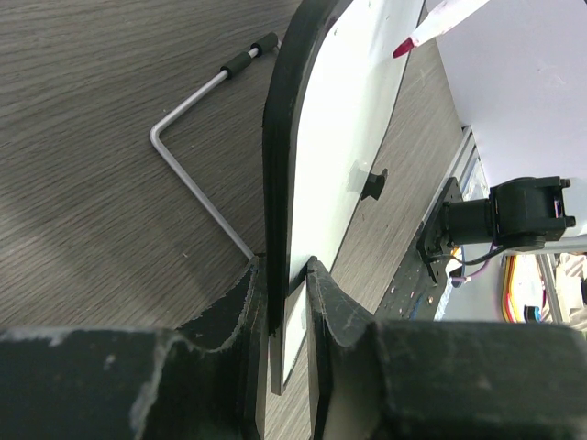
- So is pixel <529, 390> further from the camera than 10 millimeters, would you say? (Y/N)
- Y
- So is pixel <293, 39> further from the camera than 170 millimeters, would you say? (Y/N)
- N
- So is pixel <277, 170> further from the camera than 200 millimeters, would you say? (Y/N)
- N
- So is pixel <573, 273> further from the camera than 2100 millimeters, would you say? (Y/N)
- N
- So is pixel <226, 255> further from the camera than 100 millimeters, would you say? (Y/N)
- Y
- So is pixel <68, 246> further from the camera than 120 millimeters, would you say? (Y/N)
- Y
